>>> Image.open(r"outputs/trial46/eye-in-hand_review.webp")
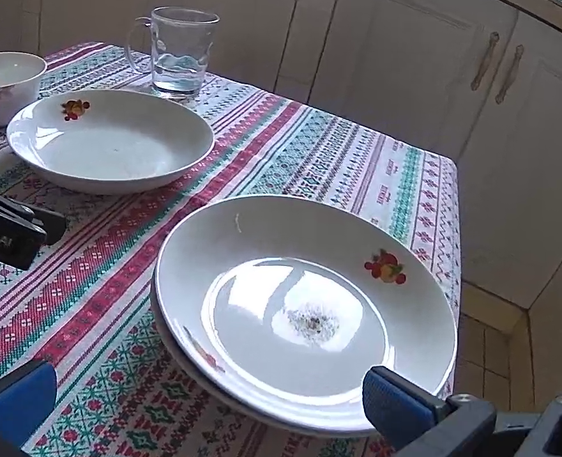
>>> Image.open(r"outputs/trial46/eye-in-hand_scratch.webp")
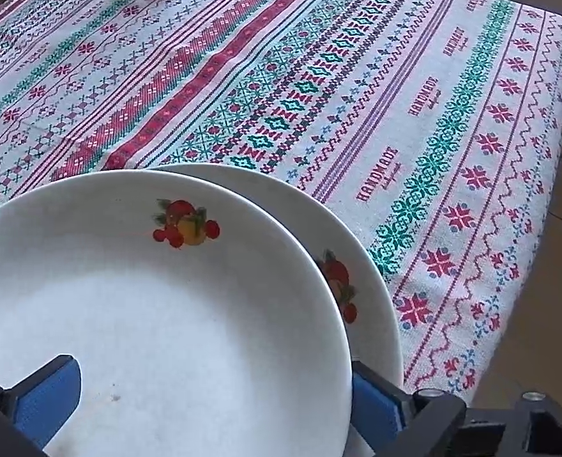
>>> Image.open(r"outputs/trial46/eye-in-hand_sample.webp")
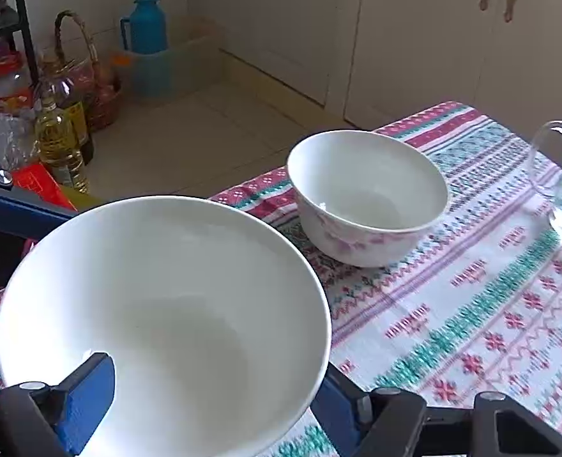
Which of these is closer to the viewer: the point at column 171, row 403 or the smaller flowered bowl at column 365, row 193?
Of the two, the point at column 171, row 403 and the smaller flowered bowl at column 365, row 193, the one nearest the camera is the point at column 171, row 403.
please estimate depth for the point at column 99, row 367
The point at column 99, row 367 sits 11.9 centimetres from the camera.
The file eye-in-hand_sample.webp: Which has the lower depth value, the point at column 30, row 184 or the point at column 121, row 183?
The point at column 30, row 184 and the point at column 121, row 183 differ in depth, and the closer of them is the point at column 30, row 184.
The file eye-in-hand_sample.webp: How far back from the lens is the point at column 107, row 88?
Seen from the camera, the point at column 107, row 88 lies at a depth of 137.7 centimetres.
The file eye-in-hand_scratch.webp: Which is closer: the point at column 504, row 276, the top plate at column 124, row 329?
Measured from the camera, the closer of the point at column 504, row 276 and the top plate at column 124, row 329 is the top plate at column 124, row 329.
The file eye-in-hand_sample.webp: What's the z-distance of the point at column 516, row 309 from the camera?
The distance from the camera to the point at column 516, row 309 is 30.9 centimetres.
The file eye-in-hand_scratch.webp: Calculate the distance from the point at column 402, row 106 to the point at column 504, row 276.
The 3D distance between the point at column 402, row 106 and the point at column 504, row 276 comes to 12.0 centimetres.
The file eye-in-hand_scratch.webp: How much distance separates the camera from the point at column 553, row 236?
In camera coordinates, the point at column 553, row 236 has a depth of 83.9 centimetres.
